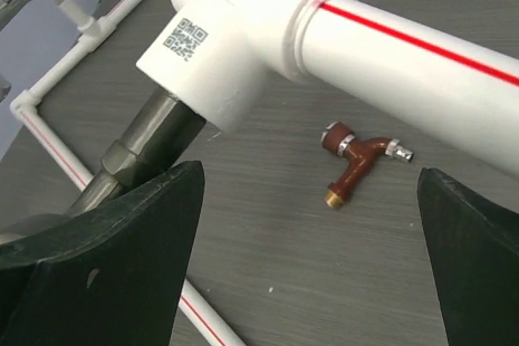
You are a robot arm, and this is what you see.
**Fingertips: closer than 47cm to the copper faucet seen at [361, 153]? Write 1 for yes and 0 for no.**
1

